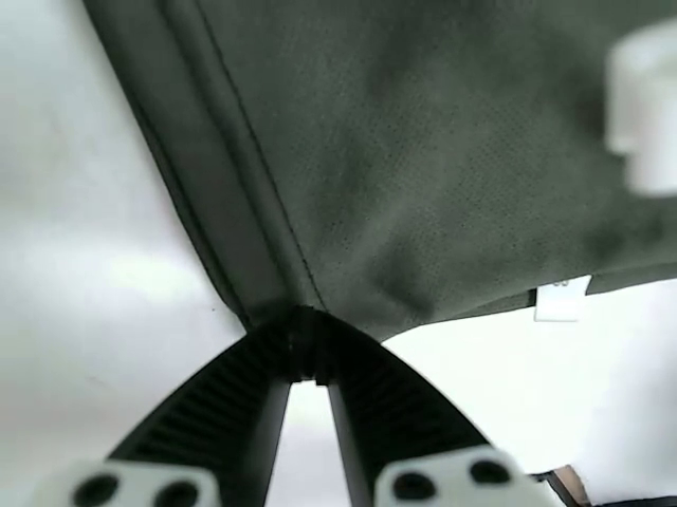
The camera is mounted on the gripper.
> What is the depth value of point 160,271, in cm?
13.3 cm.
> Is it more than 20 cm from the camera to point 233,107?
No.
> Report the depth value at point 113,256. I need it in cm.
12.9 cm.
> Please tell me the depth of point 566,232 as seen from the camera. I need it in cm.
12.8 cm.
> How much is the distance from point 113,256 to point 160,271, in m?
0.012 m.
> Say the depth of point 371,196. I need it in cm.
11.8 cm.
